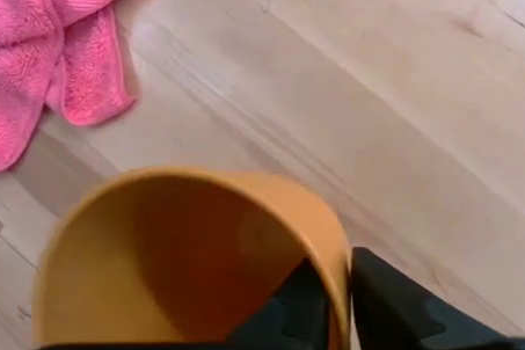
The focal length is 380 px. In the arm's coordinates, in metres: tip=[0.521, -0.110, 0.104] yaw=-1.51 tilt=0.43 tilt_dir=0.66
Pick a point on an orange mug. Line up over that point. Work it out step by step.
Orange mug: pixel (175, 250)
Where the gripper would land: (373, 231)
Offset right in the picture ≈ -0.055 m
Offset up in the picture ≈ 0.001 m
Picture right, in the arm's axes = (cos(yaw), sin(yaw)) = (cos(-1.51), sin(-1.51)) = (0.061, -0.998)
Picture up, in the arm's axes = (-sin(yaw), cos(yaw)) = (0.998, 0.061)
Move = offset right × picture right + offset up × picture up = -0.055 × (0.061, -0.998) + 0.001 × (0.998, 0.061) = (-0.002, 0.055) m
Goal = tip + move = (0.521, -0.110) + (-0.002, 0.055) = (0.519, -0.055) m
Length of the move = √((-0.002)² + 0.055²) = 0.055 m
Already lined up (within 0.02 m)? 0.055 ≥ 0.02, so no
